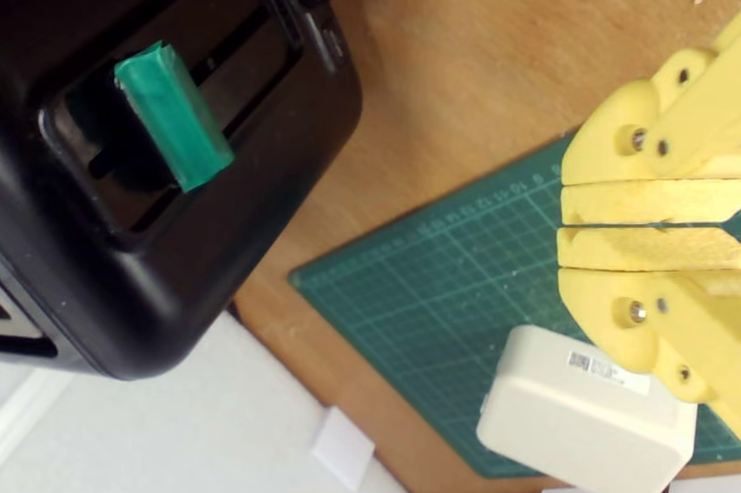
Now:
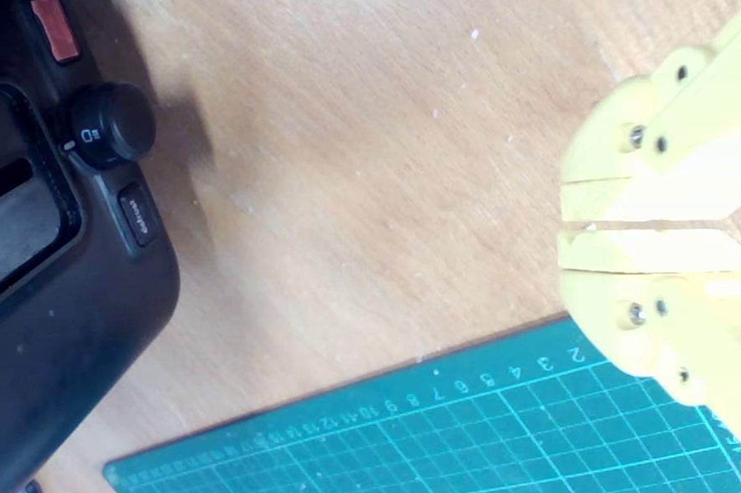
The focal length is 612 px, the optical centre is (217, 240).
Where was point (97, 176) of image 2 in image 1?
[307, 14]
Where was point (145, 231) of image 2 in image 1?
[341, 55]
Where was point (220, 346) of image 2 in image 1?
[389, 154]
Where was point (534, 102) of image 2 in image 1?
out of view
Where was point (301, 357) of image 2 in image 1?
[460, 151]
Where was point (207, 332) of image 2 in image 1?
[378, 144]
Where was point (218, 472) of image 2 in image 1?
[387, 262]
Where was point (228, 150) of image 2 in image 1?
out of view
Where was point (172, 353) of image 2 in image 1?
[346, 168]
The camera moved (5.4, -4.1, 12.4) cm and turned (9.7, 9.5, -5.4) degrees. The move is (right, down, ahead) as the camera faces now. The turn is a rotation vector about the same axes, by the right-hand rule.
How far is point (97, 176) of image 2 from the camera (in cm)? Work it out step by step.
Same point in image 1: (307, 14)
Lens distortion: small
Without the rotation = (307, 14) rotated by (-9.7, -9.5, 5.4) degrees = (218, 132)
Parallax in x = 218 - 97 = 121 px
Pixels from centre = 218 - 217 = 1 px
Depth = (focal length * move right - pixels from centre * move ahead) / parallax = (612 * 5.4 - 1 * 12.4) / 121 = (3304.8 - 12.4) / 121 = 3292.4 / 121 = 27.2 cm
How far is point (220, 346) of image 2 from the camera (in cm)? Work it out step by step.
Same point in image 1: (389, 154)
Lens distortion: small
Without the rotation = (389, 154) rotated by (-9.7, -9.5, 5.4) degrees = (285, 271)
Parallax in y = 271 - 346 = -75 px
Pixels from centre = 271 - 240 = 31 px
Depth = (focal length * move down - pixels from centre * move ahead) / parallax = (612 * (-4.1) - 31 * 12.4) / (-75) = (-2509.2 - 384.4) / (-75) = -2893.6 / (-75) = 38.6 cm
